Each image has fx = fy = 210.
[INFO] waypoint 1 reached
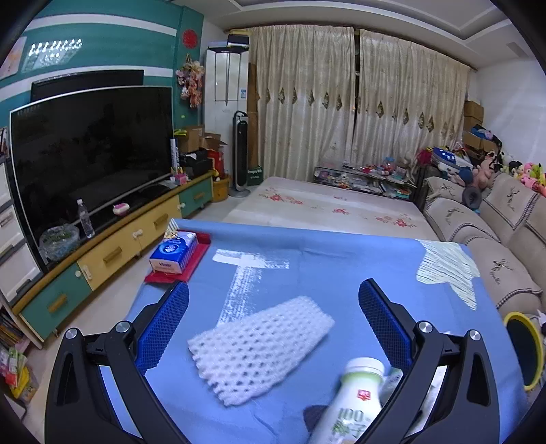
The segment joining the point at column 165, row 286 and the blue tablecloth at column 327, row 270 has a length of 23.6 centimeters.
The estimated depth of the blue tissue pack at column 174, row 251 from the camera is 28.0 centimeters.
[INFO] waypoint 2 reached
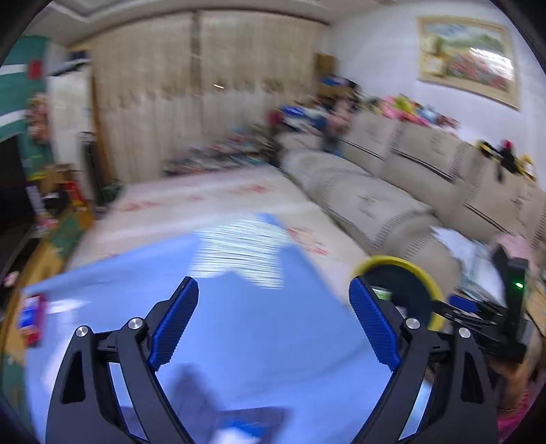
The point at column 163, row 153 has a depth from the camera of 227.9 centimeters.
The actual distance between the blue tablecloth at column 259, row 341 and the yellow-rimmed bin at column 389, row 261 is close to 36.2 centimeters.
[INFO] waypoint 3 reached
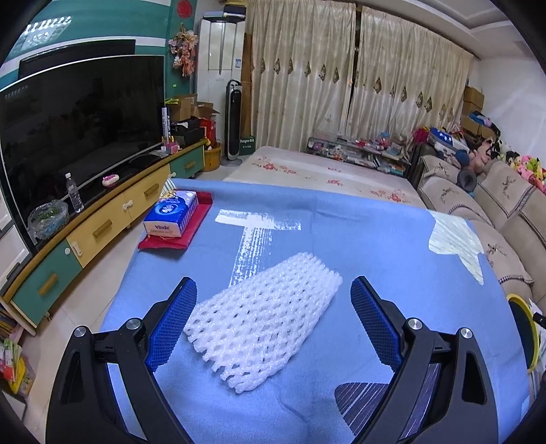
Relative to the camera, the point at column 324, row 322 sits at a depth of 17.5 centimeters.
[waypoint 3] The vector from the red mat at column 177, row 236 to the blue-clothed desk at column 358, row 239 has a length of 23.3 centimeters.
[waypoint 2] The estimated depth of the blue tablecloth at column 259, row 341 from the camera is 24.4 centimeters.
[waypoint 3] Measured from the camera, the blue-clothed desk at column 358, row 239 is 26.7 centimeters away.
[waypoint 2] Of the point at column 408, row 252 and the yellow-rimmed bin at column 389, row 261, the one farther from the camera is the point at column 408, row 252.
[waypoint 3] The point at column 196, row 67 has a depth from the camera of 167.9 centimeters.
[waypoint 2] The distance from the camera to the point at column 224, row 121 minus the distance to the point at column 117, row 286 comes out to 215.1 centimeters.
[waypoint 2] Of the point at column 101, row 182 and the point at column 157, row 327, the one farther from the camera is the point at column 101, row 182.
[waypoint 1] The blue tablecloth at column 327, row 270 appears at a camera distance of 30.0 centimeters.
